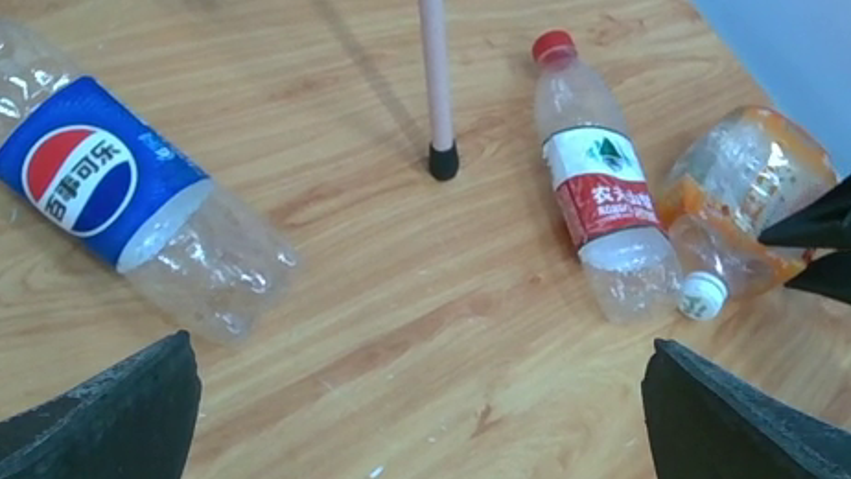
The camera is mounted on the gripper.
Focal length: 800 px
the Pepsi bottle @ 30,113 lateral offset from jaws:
Left by 0.184m.
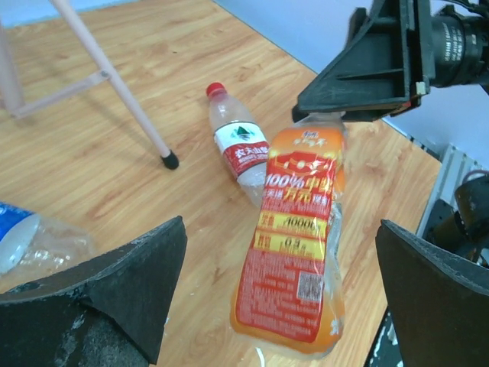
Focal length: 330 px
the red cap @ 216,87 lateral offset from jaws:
Left by 0.106m.
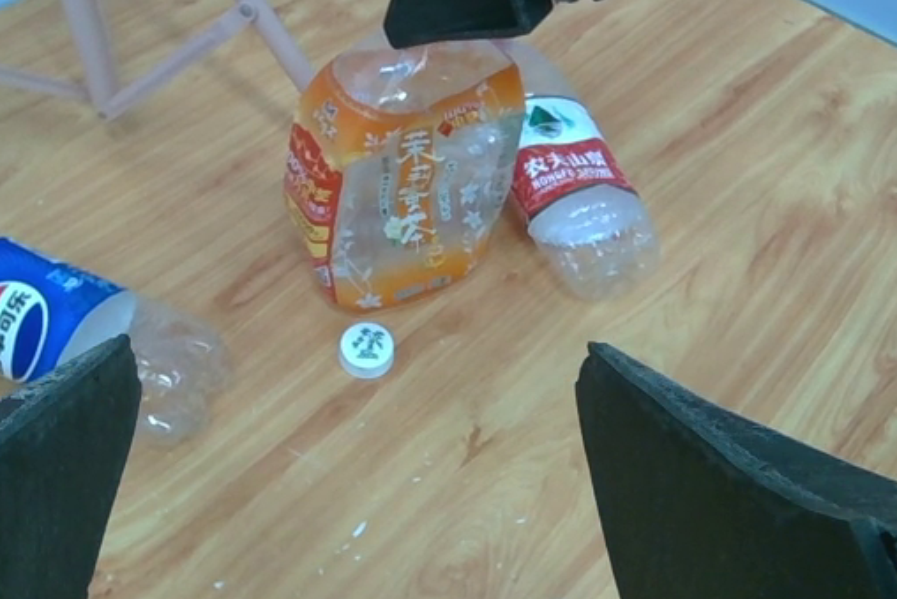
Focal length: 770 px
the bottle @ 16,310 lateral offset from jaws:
Left by 0.172m.
